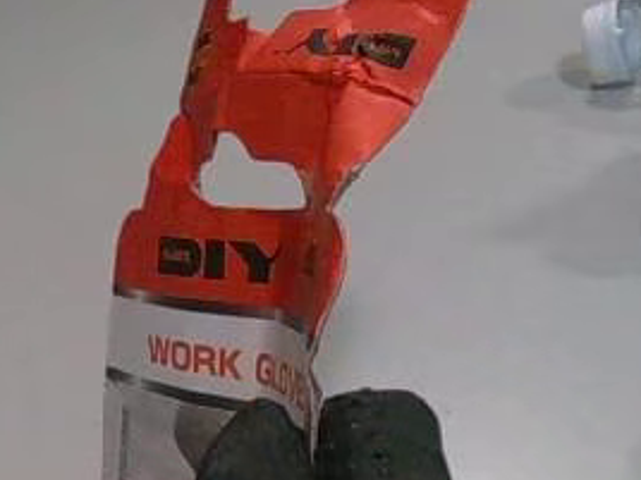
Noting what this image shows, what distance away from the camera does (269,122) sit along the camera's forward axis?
121 mm

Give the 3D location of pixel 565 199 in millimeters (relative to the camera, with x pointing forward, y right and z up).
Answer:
(324, 78, 12)

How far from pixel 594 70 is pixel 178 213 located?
285 mm

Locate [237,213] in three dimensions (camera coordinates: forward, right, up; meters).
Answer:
(0.124, -0.010, 0.003)

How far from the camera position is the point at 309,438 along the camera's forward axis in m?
0.099

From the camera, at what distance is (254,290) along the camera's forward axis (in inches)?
4.75

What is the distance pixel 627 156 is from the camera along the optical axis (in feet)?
1.115

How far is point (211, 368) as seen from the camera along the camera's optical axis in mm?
121

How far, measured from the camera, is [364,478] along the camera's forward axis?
7.7 centimetres

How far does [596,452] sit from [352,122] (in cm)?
15.2

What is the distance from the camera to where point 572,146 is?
0.350m

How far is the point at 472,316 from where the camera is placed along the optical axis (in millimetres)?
284

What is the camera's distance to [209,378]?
12.1 cm

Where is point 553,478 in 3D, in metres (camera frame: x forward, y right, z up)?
(0.232, 0.055, -0.057)
